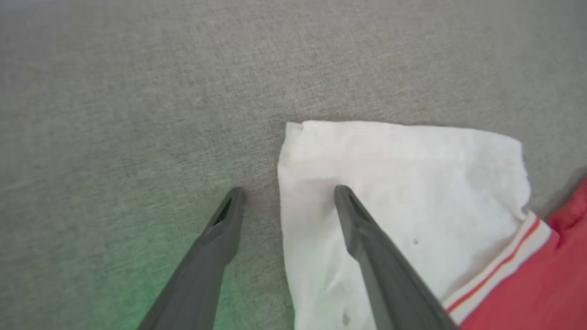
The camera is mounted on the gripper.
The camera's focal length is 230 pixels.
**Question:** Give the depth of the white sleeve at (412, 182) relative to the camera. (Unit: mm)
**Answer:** About 122 millimetres.

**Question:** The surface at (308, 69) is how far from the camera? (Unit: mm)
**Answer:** About 118 millimetres.

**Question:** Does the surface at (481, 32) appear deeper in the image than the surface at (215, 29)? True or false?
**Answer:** True.

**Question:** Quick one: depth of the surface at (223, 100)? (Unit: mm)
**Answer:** About 106 millimetres.

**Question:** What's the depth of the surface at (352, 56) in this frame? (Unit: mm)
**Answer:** About 125 millimetres.

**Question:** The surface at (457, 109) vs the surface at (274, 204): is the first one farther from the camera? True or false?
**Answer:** True.

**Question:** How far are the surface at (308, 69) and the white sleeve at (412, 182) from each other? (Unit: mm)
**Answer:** About 82 millimetres.

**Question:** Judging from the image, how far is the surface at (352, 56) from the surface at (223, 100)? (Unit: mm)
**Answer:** About 74 millimetres.

